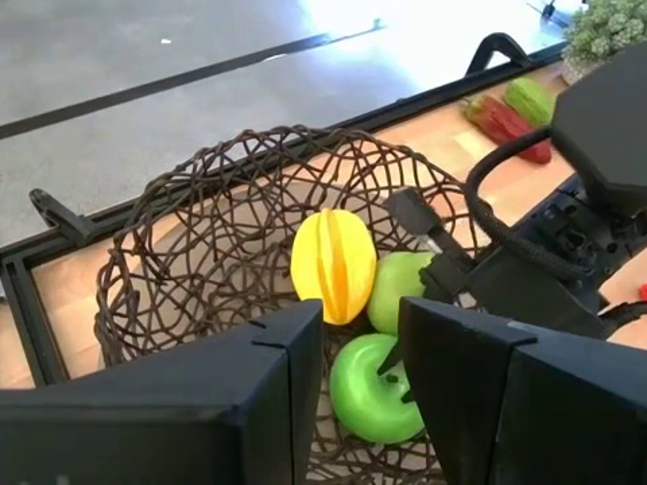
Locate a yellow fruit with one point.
(x=334, y=264)

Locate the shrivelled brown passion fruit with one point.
There isn't a shrivelled brown passion fruit in this view.

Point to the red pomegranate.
I'd need a view that shows the red pomegranate, and this one doesn't.

